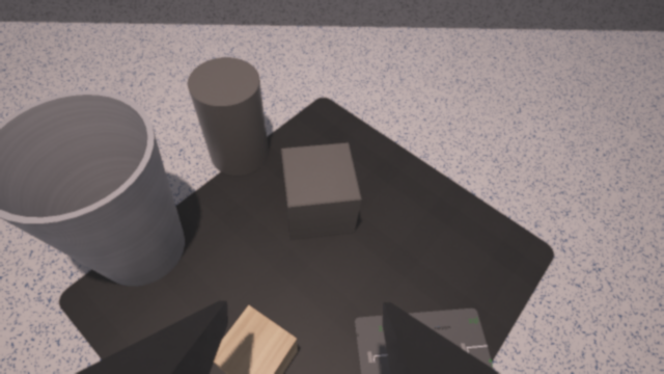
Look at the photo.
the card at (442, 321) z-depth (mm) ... 273
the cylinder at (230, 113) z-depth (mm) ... 271
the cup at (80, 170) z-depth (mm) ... 250
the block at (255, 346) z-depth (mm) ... 226
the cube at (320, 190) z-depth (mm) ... 269
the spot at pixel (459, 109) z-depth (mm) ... 390
